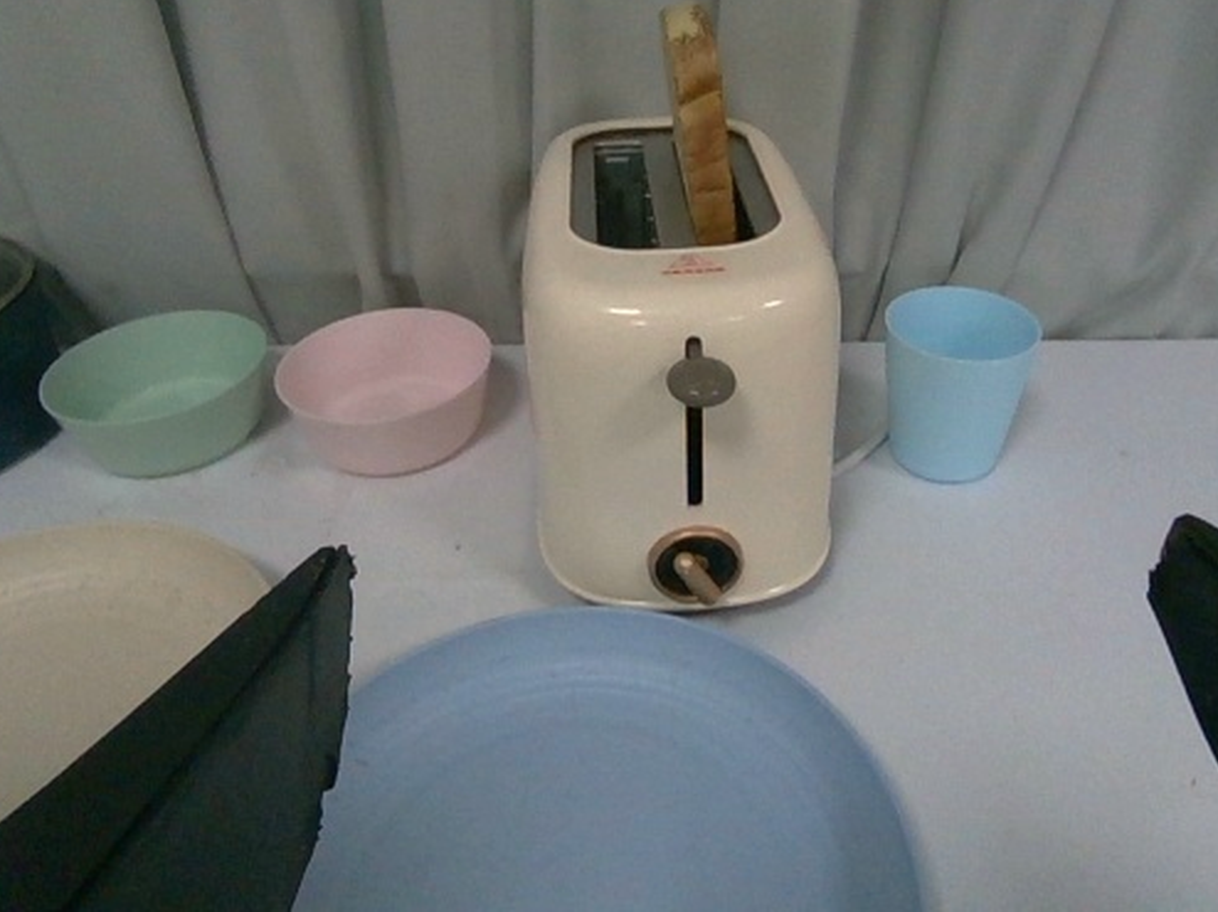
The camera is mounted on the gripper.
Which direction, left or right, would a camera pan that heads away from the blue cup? left
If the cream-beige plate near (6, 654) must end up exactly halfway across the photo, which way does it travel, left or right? right
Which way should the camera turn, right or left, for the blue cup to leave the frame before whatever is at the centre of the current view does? left
